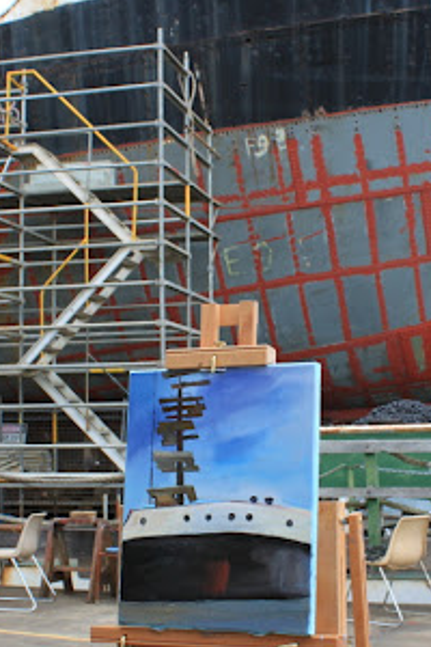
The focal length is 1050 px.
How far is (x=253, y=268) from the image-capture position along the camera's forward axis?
51.9 ft

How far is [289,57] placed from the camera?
15275 mm

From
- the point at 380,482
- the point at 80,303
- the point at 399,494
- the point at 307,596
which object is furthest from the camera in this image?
the point at 80,303

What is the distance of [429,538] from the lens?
8661 mm

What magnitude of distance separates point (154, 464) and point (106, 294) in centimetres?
1185

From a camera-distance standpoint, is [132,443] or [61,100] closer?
[132,443]

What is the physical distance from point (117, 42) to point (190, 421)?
14.1 metres

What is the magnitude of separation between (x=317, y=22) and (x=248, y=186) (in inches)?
99.1

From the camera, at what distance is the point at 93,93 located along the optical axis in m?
15.6

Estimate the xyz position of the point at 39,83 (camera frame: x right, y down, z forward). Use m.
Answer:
(-2.72, -3.72, 16.58)

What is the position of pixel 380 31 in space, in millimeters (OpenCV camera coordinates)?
(2334, -4124, 15003)

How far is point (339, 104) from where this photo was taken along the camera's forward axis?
1510 centimetres

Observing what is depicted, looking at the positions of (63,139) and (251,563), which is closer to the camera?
(251,563)

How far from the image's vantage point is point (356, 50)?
15050 millimetres

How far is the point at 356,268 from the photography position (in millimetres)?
15221

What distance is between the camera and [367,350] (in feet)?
50.9

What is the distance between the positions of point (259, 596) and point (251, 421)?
43cm

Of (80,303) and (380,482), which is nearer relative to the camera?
(380,482)

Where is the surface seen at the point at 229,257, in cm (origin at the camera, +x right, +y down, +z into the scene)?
(21, -99, 1595)

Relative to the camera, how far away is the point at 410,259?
1508 cm

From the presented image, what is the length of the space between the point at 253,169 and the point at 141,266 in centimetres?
221

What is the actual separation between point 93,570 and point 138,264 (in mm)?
6284

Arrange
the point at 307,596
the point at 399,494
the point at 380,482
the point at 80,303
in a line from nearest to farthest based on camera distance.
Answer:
1. the point at 307,596
2. the point at 399,494
3. the point at 380,482
4. the point at 80,303
